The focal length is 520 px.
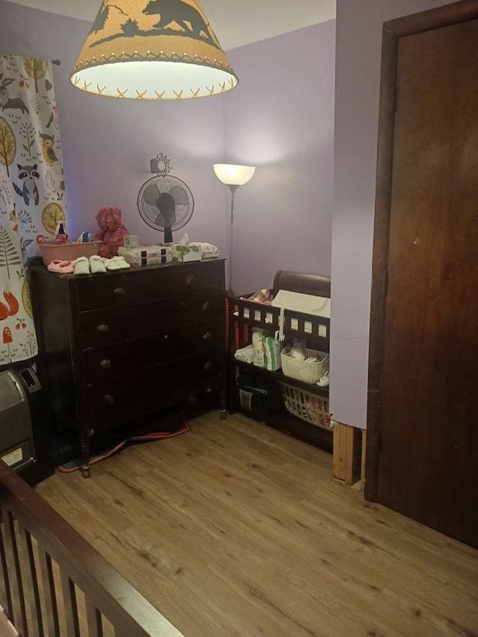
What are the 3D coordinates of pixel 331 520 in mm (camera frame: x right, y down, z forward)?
(415, 904, 2303)

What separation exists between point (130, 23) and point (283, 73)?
2.40 m

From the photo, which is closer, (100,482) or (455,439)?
(455,439)

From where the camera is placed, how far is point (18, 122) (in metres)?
2.60

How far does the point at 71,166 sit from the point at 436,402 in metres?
2.29

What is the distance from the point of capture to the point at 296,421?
10.1 feet

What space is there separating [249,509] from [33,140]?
7.02 feet

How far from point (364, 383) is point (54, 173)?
196 cm

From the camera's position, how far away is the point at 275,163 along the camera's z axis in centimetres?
335

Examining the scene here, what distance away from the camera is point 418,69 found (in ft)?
6.35

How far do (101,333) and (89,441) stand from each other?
2.14 ft

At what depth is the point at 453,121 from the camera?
188 cm

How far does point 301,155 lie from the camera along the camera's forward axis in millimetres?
3193

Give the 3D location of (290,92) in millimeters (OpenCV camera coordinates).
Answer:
(319, -1386, 3166)

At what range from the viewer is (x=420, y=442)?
2199 mm

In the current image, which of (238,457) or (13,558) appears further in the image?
(238,457)

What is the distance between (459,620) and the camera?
1.77 m

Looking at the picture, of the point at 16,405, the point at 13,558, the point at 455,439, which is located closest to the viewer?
the point at 13,558

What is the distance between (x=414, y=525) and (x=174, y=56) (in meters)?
2.10

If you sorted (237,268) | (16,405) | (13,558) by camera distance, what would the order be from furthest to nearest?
(237,268), (16,405), (13,558)

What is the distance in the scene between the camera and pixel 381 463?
7.73ft

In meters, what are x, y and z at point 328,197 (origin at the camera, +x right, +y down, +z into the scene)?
(0.54, -0.73, 3.10)
